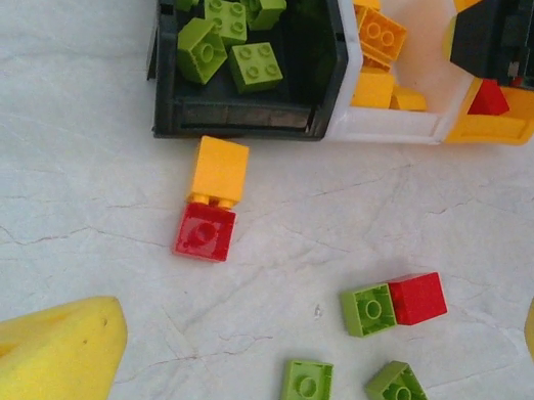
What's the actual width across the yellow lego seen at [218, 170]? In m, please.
0.03 metres
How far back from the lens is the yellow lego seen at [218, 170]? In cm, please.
26 centimetres
